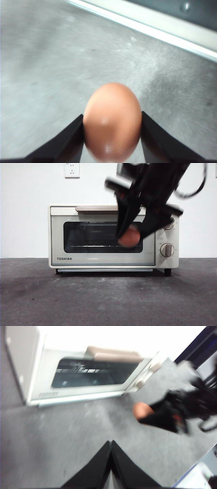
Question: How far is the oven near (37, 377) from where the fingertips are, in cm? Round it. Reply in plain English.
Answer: The gap between the jaw tips and the oven near (37, 377) is about 22 centimeters.

